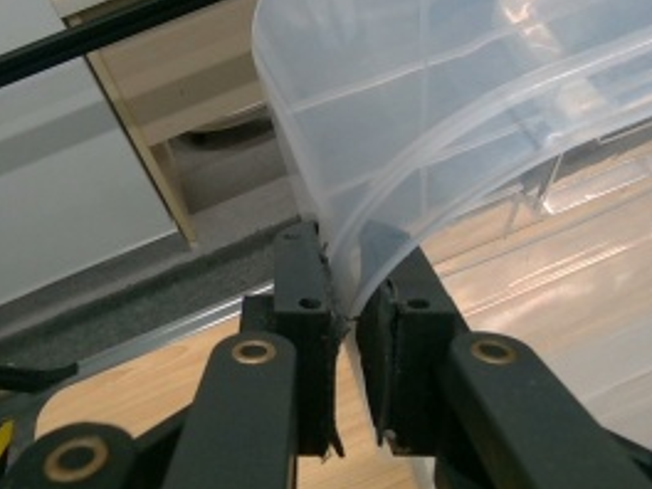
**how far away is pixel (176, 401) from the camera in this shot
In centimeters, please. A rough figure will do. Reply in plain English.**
Estimated at 40cm.

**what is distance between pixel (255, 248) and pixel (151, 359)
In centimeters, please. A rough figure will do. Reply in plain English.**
99cm or so.

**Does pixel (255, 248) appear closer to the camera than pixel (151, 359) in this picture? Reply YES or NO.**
NO.

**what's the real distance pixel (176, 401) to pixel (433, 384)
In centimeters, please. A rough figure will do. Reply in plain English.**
Somewhere around 35cm.

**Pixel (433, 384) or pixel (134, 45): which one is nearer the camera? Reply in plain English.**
Pixel (433, 384) is closer to the camera.

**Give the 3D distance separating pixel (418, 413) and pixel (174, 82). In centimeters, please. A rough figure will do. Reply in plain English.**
Approximately 129cm.

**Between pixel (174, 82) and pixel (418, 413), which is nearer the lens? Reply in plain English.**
Pixel (418, 413) is the nearer one.

